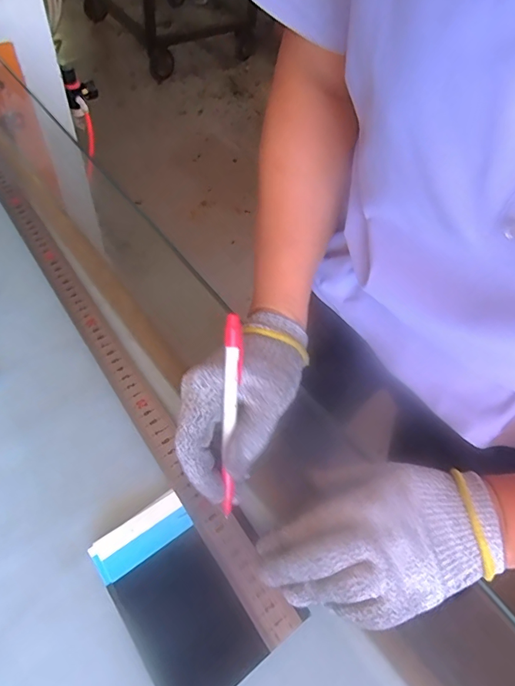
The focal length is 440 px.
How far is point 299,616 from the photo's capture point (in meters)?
0.311

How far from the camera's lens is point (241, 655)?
0.297 meters

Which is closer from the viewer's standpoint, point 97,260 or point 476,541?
point 476,541

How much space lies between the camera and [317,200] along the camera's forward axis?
34.8 centimetres

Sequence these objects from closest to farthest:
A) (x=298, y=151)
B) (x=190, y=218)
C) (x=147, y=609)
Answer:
(x=147, y=609) → (x=298, y=151) → (x=190, y=218)

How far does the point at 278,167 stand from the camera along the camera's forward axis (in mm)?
340

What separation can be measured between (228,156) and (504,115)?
1936mm

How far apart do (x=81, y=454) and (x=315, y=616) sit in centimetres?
21.5

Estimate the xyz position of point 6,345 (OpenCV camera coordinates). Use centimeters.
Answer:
(-23.1, 0.2, 40.6)

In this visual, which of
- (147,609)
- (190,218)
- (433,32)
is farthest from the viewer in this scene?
(190,218)

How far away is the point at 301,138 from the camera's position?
33.4cm

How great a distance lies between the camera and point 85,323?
16.52 inches

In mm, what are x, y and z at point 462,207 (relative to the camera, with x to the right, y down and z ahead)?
(98, -65, 212)

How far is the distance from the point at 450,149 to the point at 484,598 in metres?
0.310

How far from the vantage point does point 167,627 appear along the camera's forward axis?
302mm

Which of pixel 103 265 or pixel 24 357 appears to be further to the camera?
pixel 103 265

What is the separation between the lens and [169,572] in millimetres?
318

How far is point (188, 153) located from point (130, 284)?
792 mm

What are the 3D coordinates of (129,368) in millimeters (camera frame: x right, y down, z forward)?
(-116, 23, 399)

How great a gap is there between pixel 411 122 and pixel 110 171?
172.9cm

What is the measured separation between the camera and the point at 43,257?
1.498 feet

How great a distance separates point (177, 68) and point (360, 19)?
8.137 feet

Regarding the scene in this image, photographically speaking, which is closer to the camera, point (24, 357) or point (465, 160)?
point (465, 160)
